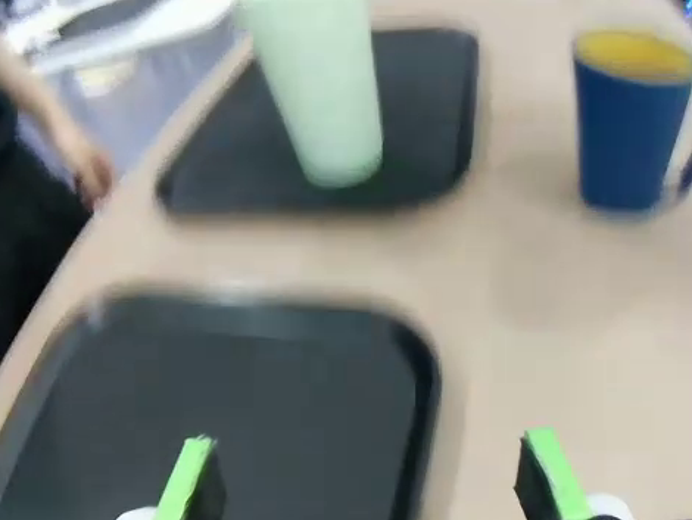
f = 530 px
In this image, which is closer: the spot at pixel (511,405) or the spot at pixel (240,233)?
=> the spot at pixel (511,405)
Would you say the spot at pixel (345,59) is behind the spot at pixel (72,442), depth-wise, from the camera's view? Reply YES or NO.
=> YES
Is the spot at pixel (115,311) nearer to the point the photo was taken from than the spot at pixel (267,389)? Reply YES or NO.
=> NO
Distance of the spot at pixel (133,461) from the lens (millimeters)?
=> 269 millimetres
